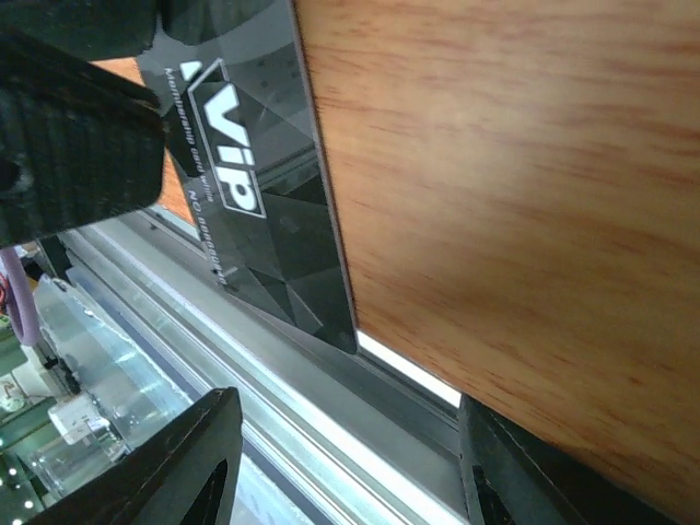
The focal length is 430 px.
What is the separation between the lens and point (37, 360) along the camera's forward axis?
1112 millimetres

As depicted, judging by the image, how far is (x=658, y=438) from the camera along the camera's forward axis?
0.168ft

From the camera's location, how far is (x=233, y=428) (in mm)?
97

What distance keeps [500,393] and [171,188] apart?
9.3 cm

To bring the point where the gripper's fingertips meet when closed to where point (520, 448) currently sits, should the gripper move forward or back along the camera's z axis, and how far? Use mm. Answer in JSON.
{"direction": "back", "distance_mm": 29}

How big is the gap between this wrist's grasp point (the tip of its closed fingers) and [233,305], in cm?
5.9

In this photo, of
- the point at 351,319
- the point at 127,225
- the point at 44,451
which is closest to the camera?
the point at 351,319

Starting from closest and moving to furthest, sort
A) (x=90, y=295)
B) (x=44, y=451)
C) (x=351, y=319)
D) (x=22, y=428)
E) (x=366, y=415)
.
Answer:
1. (x=351, y=319)
2. (x=366, y=415)
3. (x=90, y=295)
4. (x=44, y=451)
5. (x=22, y=428)

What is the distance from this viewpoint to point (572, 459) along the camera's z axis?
62 millimetres

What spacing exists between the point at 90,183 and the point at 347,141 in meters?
0.034

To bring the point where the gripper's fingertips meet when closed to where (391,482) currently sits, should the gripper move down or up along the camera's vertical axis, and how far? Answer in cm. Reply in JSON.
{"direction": "down", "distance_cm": 2.0}

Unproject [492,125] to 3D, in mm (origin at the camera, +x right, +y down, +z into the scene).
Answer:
(16, -15, 47)

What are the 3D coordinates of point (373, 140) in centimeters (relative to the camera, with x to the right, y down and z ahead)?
(0.4, -1.7, 6.0)

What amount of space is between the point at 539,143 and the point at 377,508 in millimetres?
103

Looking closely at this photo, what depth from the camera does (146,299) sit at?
182mm

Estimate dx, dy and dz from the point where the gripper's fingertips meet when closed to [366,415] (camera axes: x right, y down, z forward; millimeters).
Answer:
(4, 6, 13)

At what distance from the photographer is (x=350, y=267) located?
0.078 meters

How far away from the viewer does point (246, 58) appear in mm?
68

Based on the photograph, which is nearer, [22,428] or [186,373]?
[186,373]

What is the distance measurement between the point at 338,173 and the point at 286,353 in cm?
7.1

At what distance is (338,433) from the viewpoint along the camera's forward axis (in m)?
0.110

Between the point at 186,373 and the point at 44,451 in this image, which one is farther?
the point at 44,451

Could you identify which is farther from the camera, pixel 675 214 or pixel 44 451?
pixel 44 451

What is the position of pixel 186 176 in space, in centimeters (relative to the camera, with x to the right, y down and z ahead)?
(-3.8, -2.0, 10.3)

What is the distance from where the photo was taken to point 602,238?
4.5cm

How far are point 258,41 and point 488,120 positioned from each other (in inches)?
1.50
